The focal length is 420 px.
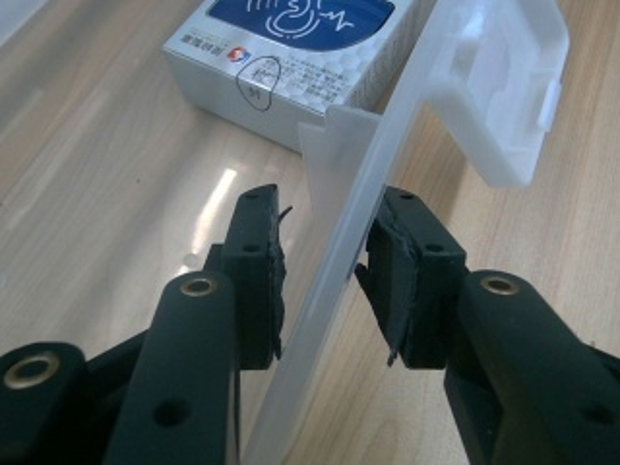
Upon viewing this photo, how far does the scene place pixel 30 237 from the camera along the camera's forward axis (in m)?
0.191

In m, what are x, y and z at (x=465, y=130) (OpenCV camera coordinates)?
(0.042, -0.028, 0.115)

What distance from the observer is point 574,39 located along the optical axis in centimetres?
22.0

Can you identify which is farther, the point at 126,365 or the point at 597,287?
the point at 597,287

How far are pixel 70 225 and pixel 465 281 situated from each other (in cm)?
18.2

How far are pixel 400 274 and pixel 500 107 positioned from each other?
7.1 centimetres

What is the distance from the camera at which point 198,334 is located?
0.211 feet

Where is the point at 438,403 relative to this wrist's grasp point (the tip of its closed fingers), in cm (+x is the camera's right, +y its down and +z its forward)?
(3.9, 5.5, 4.0)

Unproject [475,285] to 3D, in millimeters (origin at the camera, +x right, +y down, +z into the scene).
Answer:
(30, 10, 77)

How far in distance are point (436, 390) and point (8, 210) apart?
0.209 m

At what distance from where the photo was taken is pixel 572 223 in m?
0.179

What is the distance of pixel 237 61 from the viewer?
17.5cm

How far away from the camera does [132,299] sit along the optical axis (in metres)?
0.176

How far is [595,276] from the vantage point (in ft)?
0.555

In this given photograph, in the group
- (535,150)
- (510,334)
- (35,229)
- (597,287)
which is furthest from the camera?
(35,229)

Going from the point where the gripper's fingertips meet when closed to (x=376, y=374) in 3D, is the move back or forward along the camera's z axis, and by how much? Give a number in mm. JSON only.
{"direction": "forward", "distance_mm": 44}

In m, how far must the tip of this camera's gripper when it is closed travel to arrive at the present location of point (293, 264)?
0.067

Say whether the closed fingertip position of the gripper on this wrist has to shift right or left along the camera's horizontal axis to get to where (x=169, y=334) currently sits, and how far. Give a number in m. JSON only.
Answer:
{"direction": "left", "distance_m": 0.029}

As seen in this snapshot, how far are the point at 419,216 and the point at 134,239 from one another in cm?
13.9

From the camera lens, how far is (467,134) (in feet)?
0.382

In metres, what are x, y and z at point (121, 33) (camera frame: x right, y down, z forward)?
(-0.112, -0.118, 0.244)

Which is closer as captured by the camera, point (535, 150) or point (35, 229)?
point (535, 150)

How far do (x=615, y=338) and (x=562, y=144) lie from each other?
0.288 ft

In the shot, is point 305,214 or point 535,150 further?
point 305,214

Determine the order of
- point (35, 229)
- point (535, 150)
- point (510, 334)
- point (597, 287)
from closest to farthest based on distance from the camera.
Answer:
point (510, 334) → point (535, 150) → point (597, 287) → point (35, 229)

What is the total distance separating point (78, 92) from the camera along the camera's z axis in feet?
0.744

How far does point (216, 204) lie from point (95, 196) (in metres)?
0.060
